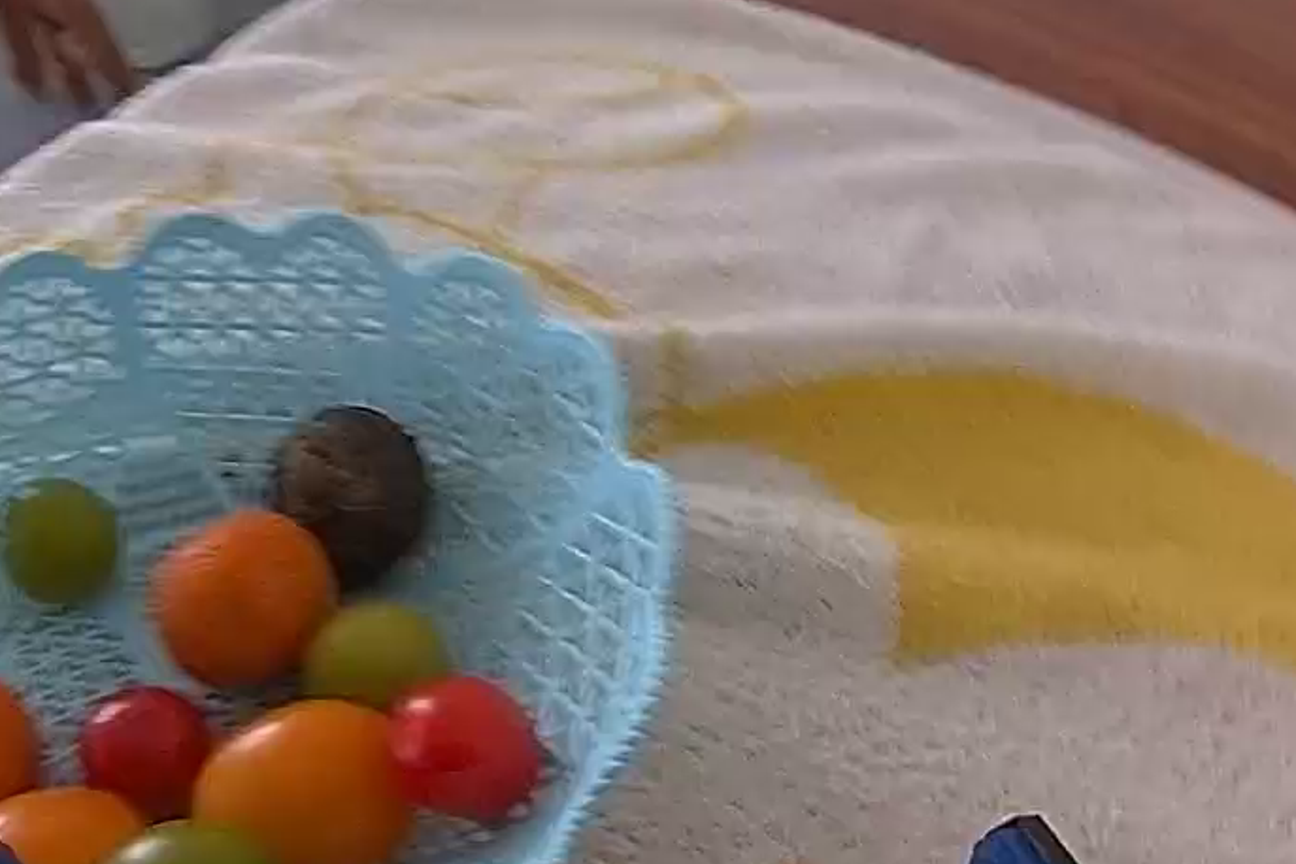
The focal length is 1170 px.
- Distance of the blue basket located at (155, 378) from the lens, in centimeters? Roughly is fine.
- 29 centimeters
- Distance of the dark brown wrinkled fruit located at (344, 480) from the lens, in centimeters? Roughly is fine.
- 25 centimeters
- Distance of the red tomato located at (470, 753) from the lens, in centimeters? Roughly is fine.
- 19 centimeters
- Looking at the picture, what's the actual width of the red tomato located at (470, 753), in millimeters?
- 24 millimeters
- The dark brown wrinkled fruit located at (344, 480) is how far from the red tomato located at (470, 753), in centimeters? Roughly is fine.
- 8 centimeters
